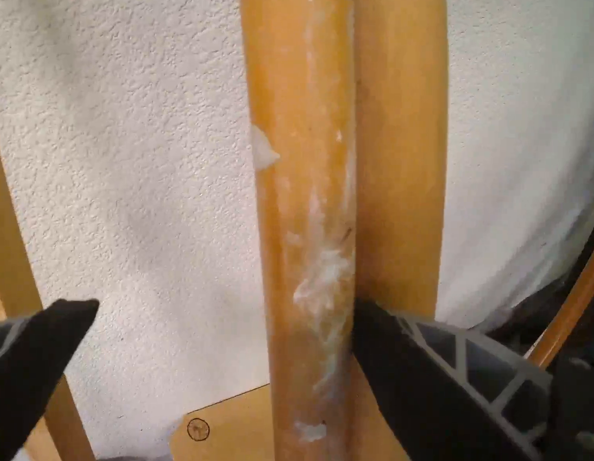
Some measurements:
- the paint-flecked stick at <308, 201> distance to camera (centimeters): 8.6
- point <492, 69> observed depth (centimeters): 34.4
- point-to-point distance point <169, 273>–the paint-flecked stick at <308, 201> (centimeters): 24.3
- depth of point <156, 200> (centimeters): 25.5
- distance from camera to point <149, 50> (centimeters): 19.5
